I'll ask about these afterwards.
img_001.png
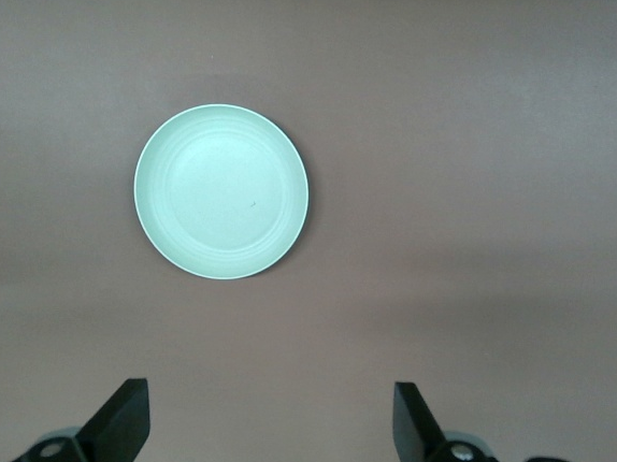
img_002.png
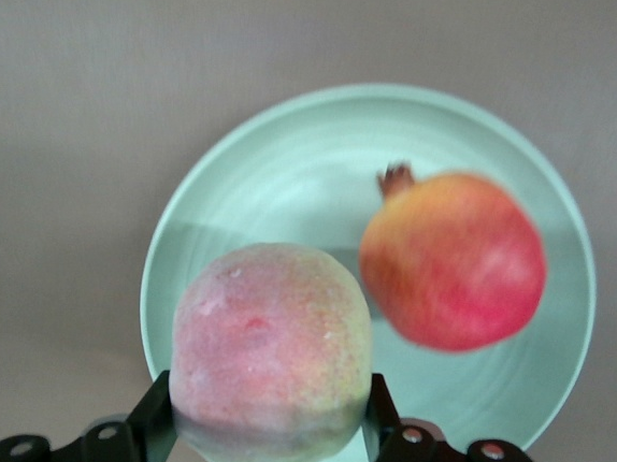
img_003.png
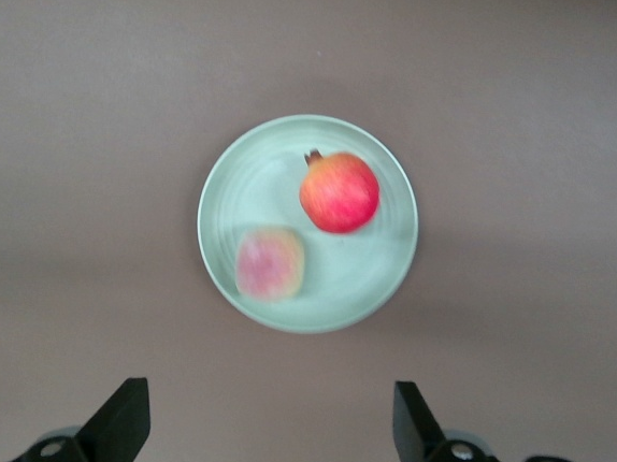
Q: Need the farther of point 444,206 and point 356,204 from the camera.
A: point 444,206
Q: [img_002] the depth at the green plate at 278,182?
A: about 209 mm
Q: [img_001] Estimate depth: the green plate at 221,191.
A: about 554 mm
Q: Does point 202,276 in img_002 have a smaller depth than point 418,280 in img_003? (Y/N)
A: Y
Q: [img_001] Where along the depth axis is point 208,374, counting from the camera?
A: about 600 mm
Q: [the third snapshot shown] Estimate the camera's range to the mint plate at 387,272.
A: about 448 mm
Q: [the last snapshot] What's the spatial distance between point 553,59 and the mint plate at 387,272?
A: about 275 mm
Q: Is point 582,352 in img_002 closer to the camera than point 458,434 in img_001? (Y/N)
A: Y
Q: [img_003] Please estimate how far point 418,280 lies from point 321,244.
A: about 117 mm
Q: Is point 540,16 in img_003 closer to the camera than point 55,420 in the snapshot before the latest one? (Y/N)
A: N
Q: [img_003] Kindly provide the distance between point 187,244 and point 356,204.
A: about 195 mm
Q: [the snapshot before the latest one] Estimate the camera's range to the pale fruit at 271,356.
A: about 113 mm
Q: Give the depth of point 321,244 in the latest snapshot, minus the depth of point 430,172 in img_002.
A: 239 mm
